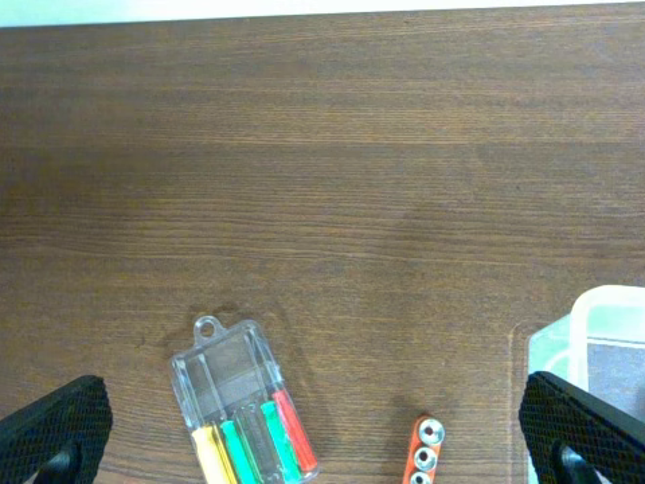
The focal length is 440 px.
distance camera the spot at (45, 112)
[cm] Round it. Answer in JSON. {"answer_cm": 42}
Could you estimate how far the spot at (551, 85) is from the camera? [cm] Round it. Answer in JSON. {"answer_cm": 38}
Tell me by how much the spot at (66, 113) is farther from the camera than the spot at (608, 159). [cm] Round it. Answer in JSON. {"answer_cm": 7}
